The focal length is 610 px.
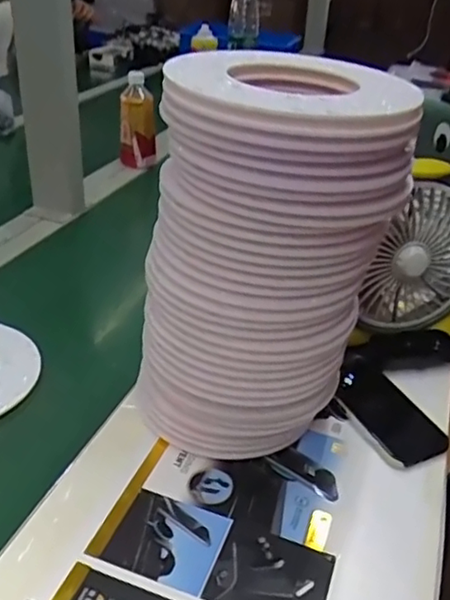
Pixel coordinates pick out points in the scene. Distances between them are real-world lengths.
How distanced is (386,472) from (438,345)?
22.8 cm

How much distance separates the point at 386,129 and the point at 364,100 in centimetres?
15.6

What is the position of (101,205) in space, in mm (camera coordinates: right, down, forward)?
(-216, -166, 1073)

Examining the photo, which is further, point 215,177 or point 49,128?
point 49,128

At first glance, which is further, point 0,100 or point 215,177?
point 0,100

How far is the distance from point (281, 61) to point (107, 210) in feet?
2.043

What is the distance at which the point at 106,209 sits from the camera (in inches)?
42.44

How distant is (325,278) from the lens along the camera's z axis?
0.485 metres

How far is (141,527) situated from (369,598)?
19.6cm

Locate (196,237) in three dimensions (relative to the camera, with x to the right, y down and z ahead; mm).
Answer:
(-22, -49, 477)

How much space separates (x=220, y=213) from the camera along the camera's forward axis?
0.451 m

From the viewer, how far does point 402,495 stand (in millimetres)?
553

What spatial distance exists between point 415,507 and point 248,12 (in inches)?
68.54

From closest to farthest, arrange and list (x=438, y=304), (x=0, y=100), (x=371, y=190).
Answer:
(x=371, y=190) < (x=438, y=304) < (x=0, y=100)

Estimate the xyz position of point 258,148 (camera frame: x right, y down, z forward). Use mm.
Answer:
(22, -99, 398)

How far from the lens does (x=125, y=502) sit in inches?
21.33

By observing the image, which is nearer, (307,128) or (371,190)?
(307,128)

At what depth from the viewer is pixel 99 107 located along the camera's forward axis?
1.365 metres

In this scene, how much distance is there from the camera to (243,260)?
18.54 inches

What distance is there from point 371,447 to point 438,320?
226 mm

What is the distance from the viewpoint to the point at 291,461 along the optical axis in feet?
1.949

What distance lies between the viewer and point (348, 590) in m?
0.474

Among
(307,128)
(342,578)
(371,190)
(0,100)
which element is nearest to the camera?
(307,128)
